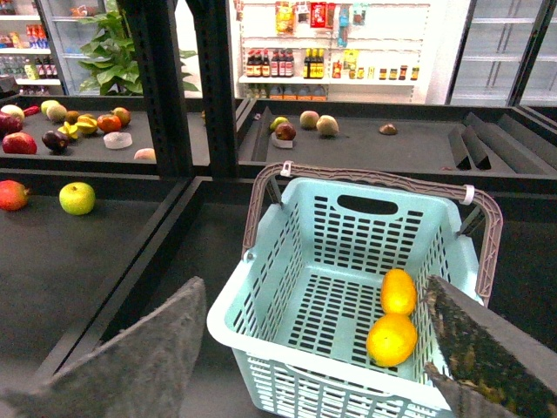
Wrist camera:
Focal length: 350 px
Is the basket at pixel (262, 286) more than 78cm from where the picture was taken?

no

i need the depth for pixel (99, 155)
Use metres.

1.237m

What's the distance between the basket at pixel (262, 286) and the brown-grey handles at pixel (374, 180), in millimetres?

211mm

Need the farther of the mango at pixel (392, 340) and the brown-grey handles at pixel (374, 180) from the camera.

the mango

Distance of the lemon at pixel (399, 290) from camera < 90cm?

yes

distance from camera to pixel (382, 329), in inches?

20.6in

